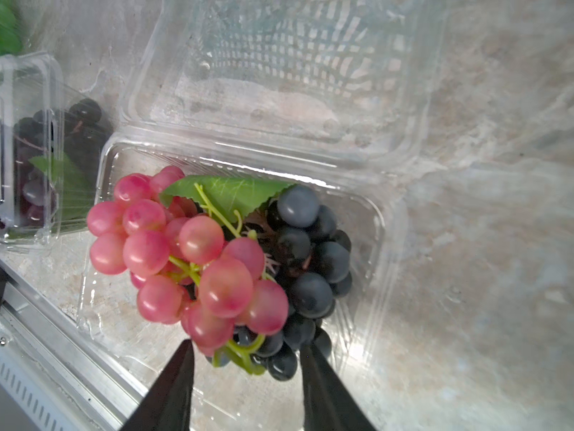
farther from camera: the surface at (140,267) than the surface at (315,316)?
[A] No
[B] Yes
-> [A] No
Q: distance between the surface at (470,316) and the surface at (521,167)?
[A] 9 centimetres
[B] 15 centimetres
-> [A] 9 centimetres
Tell me how far into the scene the surface at (90,370) sits, measured from the camera.
[A] 188 centimetres
[B] 46 centimetres
[C] 93 centimetres
[D] 23 centimetres
-> [D] 23 centimetres
Tell me how far it is between the surface at (140,267) and the surface at (516,376).
[A] 106 centimetres
[B] 63 centimetres
[C] 22 centimetres
[D] 38 centimetres
-> [C] 22 centimetres
How far away from the viewer does the surface at (32,401) sit?
[A] 5 centimetres
[B] 11 centimetres
[C] 24 centimetres
-> [C] 24 centimetres
For this image, determine the depth of the surface at (521,167).
[A] 29 centimetres
[B] 16 centimetres
[C] 50 centimetres
[D] 88 centimetres
-> [B] 16 centimetres
Please tell me the depth of the surface at (516,376) as seen from the camera.
[A] 17 centimetres
[B] 8 centimetres
[C] 4 centimetres
[D] 36 centimetres
-> [A] 17 centimetres
